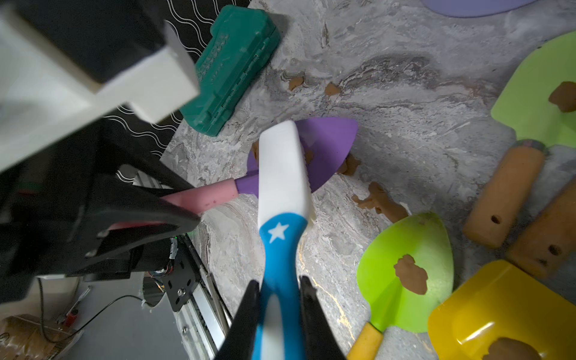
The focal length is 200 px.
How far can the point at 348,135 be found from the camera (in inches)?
6.45

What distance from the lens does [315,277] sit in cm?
23.7

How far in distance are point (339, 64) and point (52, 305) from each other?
82.6cm

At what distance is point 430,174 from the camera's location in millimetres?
205

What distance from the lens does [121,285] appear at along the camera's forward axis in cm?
44.5

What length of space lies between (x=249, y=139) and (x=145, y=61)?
0.293 metres

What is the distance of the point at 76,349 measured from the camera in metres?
0.468

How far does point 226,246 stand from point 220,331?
0.107m

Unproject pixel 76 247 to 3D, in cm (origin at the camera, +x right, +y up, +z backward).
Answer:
(-10.4, -3.5, -10.4)

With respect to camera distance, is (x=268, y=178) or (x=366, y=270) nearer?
(x=268, y=178)

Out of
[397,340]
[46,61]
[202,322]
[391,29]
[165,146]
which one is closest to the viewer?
[46,61]

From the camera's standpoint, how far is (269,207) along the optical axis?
4.81 inches

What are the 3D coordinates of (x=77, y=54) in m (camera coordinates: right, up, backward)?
(-0.067, 0.037, -0.066)

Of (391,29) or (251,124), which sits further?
(251,124)

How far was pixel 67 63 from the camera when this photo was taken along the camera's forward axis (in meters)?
0.066

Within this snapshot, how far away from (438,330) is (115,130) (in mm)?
280

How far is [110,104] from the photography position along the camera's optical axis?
0.078 metres
